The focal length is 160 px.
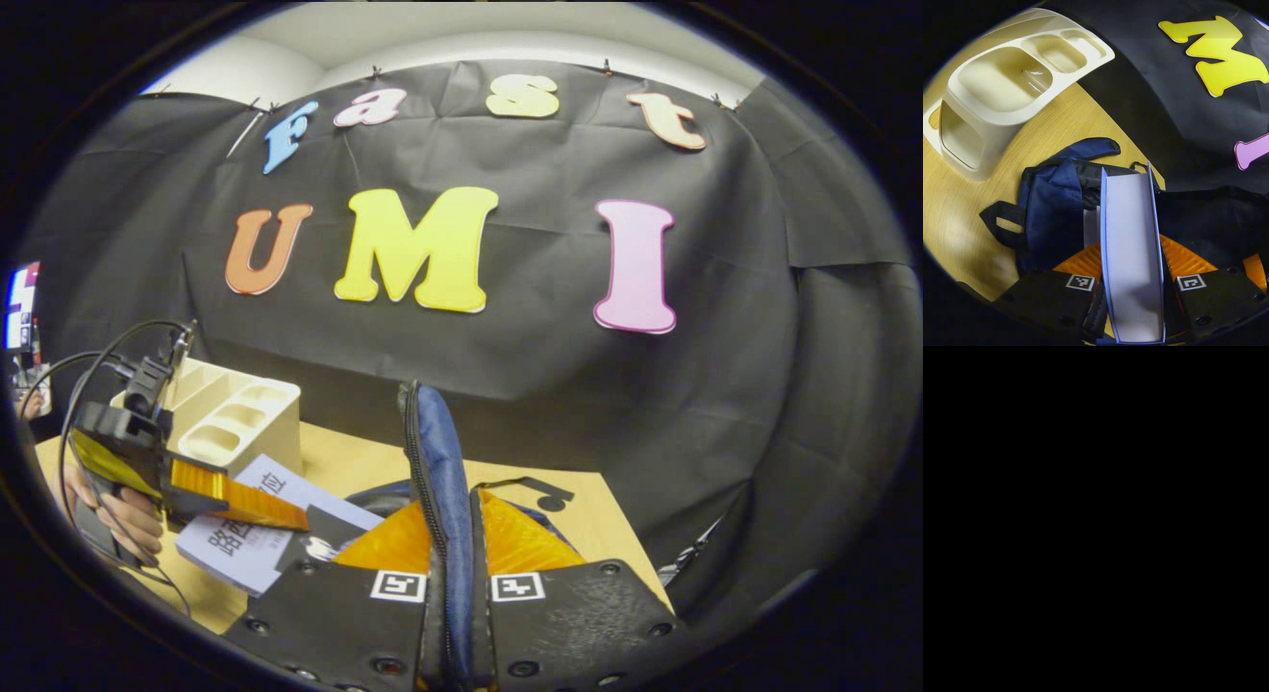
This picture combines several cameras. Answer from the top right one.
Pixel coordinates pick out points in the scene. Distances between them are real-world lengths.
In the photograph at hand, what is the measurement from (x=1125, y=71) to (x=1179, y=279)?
473 mm

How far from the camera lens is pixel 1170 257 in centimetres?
9.0

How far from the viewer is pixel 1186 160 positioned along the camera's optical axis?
1.683ft

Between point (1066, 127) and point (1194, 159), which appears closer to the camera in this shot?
point (1066, 127)

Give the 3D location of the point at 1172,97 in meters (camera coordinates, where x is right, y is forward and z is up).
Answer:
(0.212, 0.361, 0.262)

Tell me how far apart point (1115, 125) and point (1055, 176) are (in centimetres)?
34.5

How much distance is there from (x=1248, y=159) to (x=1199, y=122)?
0.284 metres

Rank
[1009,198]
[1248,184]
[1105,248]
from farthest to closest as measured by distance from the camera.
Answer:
[1248,184], [1009,198], [1105,248]

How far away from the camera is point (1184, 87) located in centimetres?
32.2

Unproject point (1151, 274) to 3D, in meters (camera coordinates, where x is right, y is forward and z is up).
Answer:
(0.034, 0.083, -0.086)

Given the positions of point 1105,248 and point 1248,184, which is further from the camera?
point 1248,184

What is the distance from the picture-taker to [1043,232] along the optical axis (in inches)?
6.98

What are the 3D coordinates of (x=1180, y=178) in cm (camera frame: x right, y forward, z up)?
(37.7, 60.2, -3.1)

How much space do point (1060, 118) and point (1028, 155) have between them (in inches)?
5.29

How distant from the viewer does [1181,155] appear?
50.0 cm

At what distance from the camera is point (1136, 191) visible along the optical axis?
0.412 feet

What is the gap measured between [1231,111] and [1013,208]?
0.618 meters

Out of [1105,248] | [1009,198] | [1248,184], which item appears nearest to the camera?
[1105,248]

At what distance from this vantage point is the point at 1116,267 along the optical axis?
9.4 centimetres

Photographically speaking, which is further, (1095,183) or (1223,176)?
(1223,176)

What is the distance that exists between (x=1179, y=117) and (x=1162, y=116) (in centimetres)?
6.4

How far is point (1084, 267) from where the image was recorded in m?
0.092

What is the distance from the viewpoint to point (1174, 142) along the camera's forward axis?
466mm
